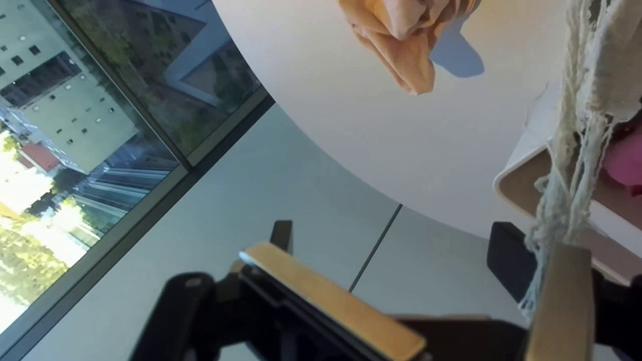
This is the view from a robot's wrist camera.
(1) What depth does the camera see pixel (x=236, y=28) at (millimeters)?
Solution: Estimated at 649 millimeters.
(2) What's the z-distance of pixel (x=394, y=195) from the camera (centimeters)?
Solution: Around 76.4 centimeters.
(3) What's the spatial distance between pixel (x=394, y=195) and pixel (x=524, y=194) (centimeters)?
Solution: Around 41.1 centimeters.
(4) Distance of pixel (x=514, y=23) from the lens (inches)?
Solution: The depth is 15.3 inches.
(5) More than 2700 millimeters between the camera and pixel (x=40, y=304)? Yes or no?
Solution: no
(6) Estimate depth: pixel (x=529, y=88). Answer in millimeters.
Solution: Roughly 432 millimeters from the viewpoint.
